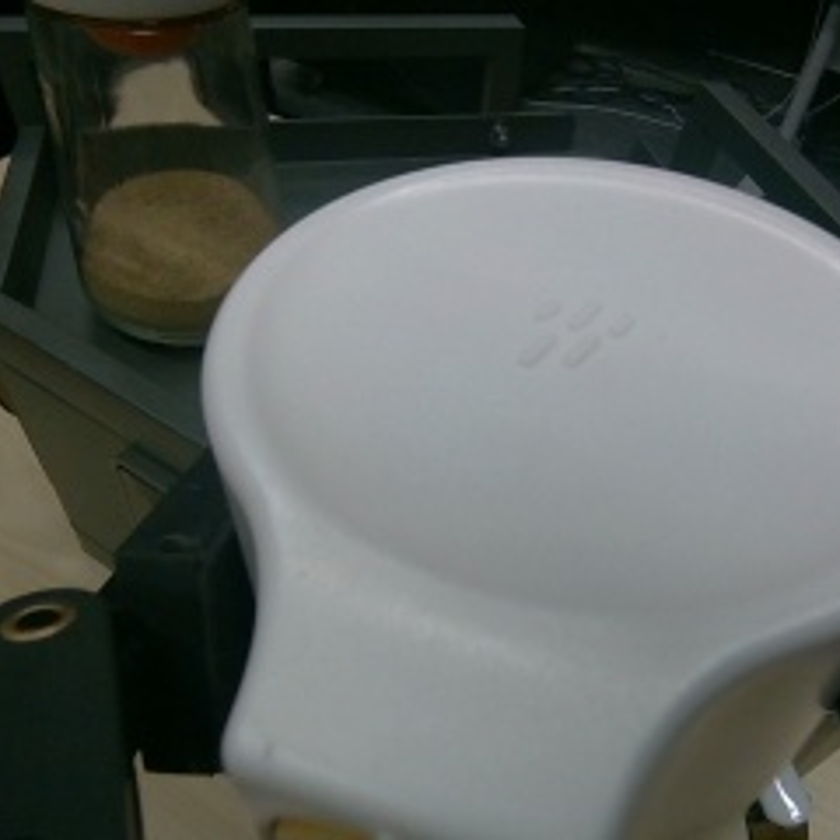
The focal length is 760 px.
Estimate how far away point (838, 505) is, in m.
0.07
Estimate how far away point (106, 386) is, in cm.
18.3
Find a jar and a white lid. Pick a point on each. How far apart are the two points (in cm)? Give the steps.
Jar: at (145, 61), depth ≈ 16.2 cm
White lid: at (589, 407), depth ≈ 7.2 cm
Difference across the image ≈ 11.0 cm
Depth difference = 16.2 − 7.2 = 9.0 cm
Total distance = √(difference across the image² + depth difference²) = √(11.0² + 9.0²) = 14.2 cm
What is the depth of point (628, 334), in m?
0.08
